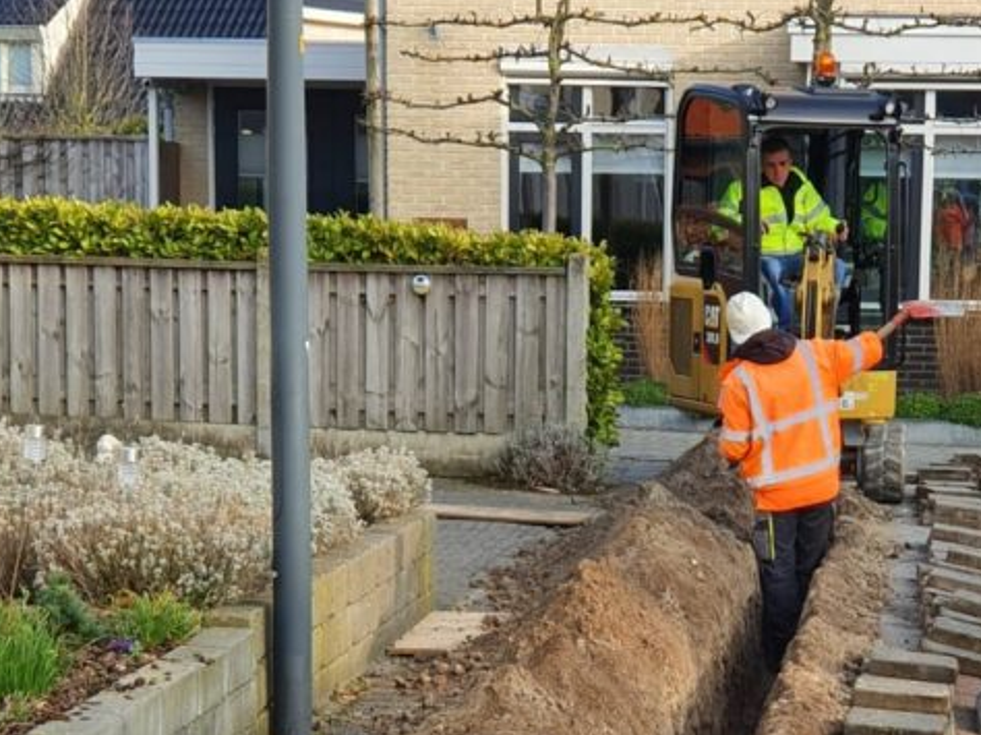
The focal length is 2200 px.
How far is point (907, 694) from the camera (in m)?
8.188
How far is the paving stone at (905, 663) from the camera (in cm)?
877.3
